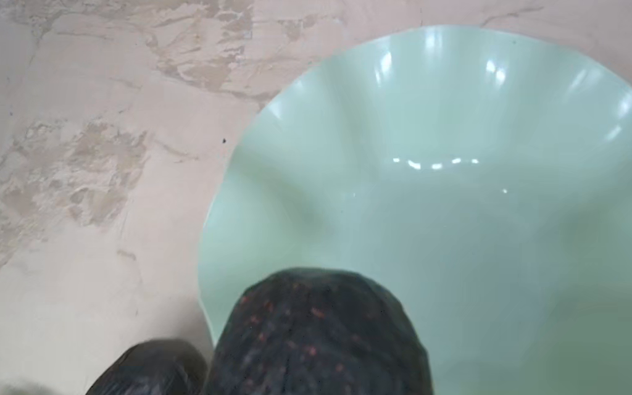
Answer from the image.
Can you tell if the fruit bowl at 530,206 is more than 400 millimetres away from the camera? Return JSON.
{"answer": false}
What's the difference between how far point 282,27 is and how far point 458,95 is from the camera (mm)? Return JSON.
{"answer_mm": 113}
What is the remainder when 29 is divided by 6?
The remainder is 5.
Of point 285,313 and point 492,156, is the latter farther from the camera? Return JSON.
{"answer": true}
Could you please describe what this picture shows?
The picture shows a glossy, pale green bowl with a wavy rim on a pale, marbled surface, with two dark, rounded gripper fingertips at the lower edge.
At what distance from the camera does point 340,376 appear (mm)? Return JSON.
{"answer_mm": 73}
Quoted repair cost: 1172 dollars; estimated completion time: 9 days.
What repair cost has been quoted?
1172 dollars
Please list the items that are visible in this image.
A pale green bowl, a marbled surface and two dark gripper fingertips are visible.
